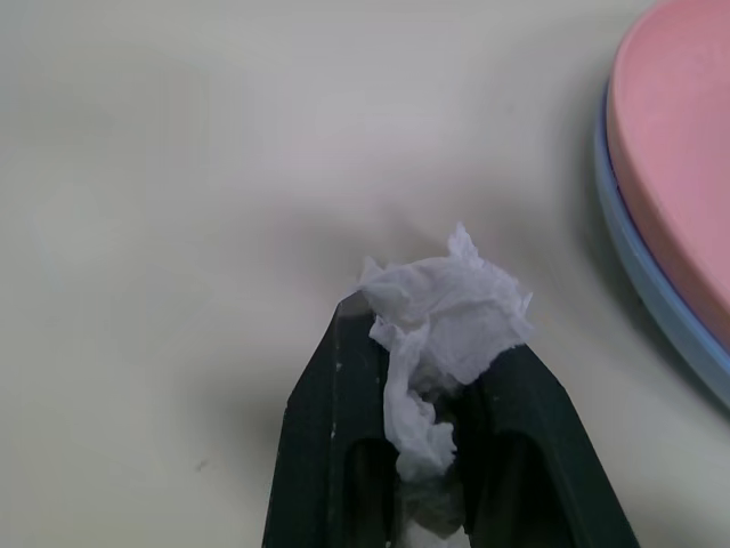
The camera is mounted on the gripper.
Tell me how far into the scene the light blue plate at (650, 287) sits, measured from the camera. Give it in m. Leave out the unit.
0.108
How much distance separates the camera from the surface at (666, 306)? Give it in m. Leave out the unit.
0.105
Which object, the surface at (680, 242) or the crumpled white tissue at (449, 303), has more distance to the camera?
surface at (680, 242)
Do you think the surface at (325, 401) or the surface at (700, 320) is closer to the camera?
surface at (325, 401)
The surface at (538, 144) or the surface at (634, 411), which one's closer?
surface at (634, 411)
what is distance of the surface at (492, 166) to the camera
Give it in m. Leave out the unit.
0.153
